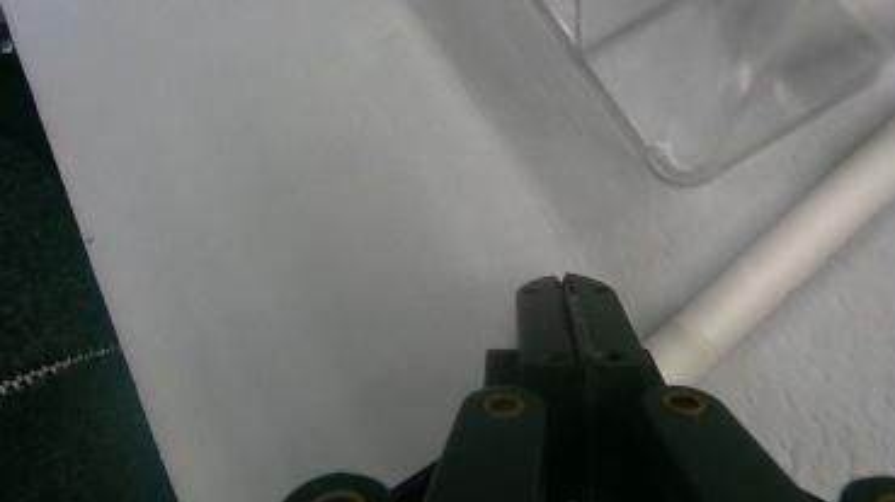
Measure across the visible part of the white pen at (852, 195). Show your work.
True span ≈ 1.3 cm
Edge pixels: (833, 174), (872, 217)
Span in the image = √((872 − 833)² + (217 − 174)²) = 58 px
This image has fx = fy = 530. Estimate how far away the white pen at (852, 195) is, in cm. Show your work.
Depth = focal length × true span ÷ span in the image = 530 × 1.3 ÷ 58 = 11.9 cm
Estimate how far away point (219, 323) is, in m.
0.132
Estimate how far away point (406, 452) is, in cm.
12.0
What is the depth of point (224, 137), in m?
0.142
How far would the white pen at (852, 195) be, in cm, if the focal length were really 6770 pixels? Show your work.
Depth = focal length × true span ÷ span in the image = 6770 × 1.3 ÷ 58 = 151.7 cm
